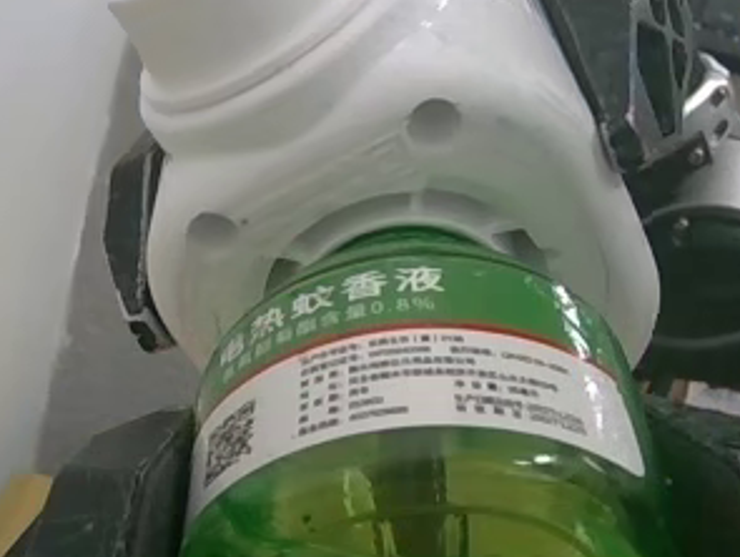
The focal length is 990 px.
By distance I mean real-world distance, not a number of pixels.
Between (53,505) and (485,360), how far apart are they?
1.40 inches

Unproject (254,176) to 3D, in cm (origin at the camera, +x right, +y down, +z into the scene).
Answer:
(-1.2, -1.1, 10.5)

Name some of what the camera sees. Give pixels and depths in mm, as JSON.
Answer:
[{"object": "liquid bottle", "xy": [420, 503], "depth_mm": 79}]

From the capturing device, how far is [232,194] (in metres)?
0.106

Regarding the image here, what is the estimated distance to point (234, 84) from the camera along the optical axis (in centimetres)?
10.3

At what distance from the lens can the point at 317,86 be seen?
0.332 feet

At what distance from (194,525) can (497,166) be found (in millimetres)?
51

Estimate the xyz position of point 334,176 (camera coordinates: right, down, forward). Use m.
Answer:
(-0.004, -0.010, 0.105)

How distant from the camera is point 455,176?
0.346ft

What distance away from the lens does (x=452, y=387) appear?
80 millimetres

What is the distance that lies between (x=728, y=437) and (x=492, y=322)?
0.020 m

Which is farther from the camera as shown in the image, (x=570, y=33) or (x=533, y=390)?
(x=570, y=33)

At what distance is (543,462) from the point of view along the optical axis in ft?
0.251

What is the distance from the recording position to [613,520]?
0.073m

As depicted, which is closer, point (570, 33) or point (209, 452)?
point (209, 452)

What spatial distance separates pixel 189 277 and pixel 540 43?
0.047 meters

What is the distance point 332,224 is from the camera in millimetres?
107
